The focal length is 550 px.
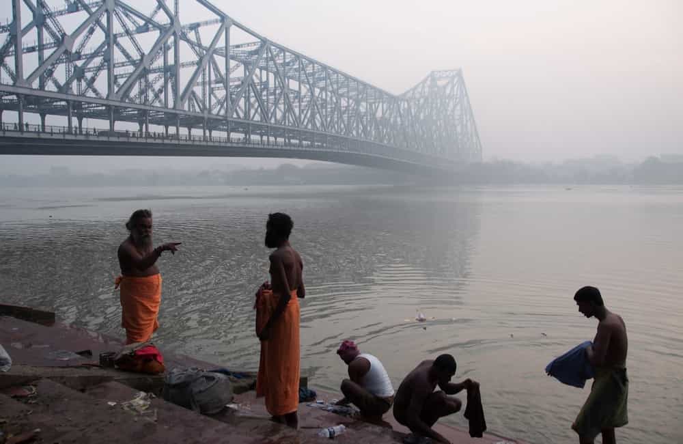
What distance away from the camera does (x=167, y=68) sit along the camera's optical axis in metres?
39.3

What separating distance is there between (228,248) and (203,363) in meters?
9.98

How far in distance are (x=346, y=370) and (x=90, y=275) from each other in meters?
7.20

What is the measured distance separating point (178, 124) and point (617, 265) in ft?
104

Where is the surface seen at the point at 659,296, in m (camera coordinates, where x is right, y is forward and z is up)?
(5.33, 9.24, -1.24)

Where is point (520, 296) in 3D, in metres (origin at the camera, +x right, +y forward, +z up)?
(2.94, 9.05, -1.23)

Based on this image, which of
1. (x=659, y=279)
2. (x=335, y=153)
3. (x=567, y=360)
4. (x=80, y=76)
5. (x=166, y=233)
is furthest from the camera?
(x=335, y=153)

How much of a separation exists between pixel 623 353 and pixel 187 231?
58.1 feet

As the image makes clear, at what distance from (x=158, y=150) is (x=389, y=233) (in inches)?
800

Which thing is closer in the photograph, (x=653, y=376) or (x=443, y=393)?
(x=443, y=393)

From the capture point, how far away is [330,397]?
455cm

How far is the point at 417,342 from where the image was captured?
646cm

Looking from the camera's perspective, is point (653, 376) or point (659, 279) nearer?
point (653, 376)

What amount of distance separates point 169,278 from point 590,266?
353 inches

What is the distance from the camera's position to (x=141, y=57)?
36.8m

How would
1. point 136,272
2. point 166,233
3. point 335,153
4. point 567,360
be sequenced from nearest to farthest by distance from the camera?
point 567,360
point 136,272
point 166,233
point 335,153

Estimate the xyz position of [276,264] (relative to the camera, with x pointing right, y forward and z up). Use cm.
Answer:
(-37, 312, -24)

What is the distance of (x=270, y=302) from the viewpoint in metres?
3.20

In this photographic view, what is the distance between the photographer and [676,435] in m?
4.23

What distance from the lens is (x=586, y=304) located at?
3.28 m

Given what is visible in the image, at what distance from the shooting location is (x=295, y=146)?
47906mm

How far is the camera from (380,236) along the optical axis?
17719 millimetres

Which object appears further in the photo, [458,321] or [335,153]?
[335,153]
